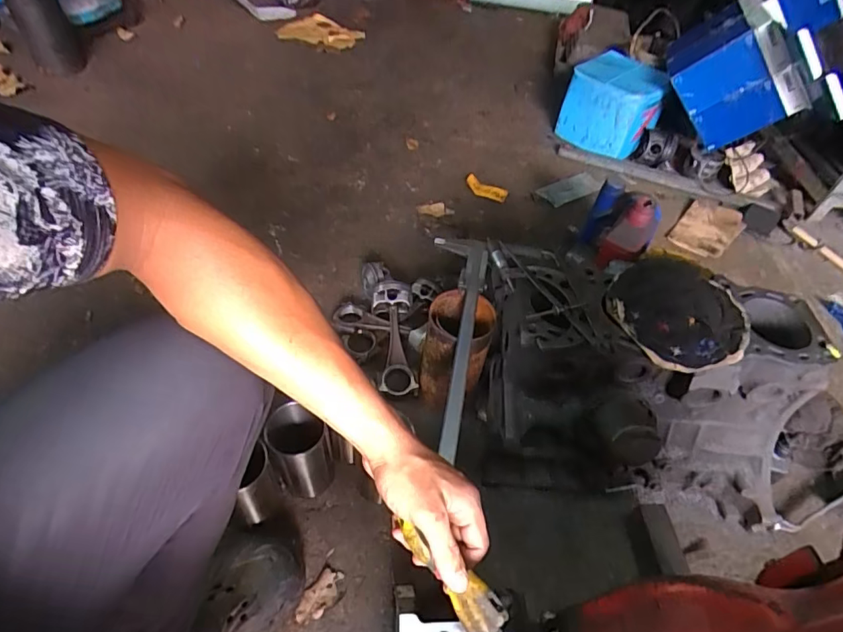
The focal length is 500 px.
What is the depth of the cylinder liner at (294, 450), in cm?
68.8
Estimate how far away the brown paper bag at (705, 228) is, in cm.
119.1
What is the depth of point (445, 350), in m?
0.734
